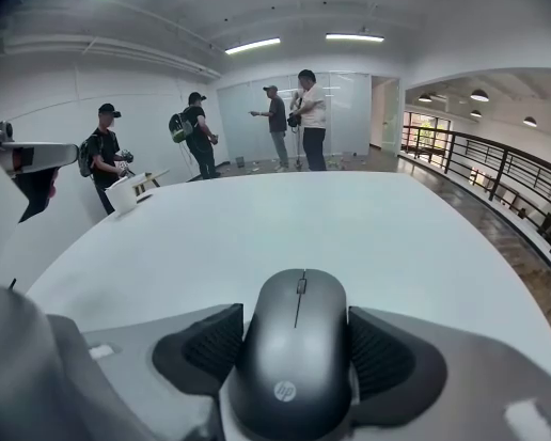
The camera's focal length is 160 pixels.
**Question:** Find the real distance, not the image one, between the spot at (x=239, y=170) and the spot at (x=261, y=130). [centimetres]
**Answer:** 133.1

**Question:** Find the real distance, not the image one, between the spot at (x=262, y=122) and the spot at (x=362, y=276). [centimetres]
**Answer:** 475.7

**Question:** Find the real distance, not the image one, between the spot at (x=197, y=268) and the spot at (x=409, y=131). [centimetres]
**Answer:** 610.3

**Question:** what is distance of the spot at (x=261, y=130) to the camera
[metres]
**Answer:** 4.156

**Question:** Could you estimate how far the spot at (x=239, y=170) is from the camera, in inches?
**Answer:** 151.8

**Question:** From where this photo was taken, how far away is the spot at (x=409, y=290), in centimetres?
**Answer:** 9.5

